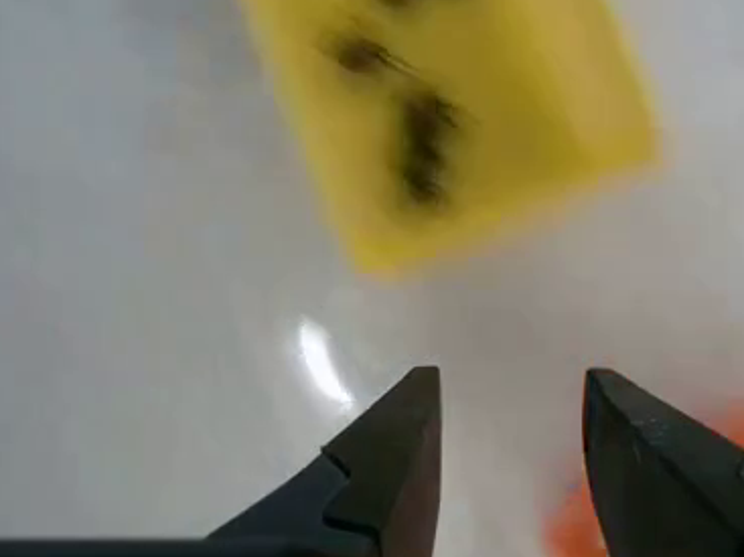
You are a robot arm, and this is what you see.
What's the distance from the claw tips to the yellow basket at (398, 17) (millimetres)?
Answer:
213 millimeters
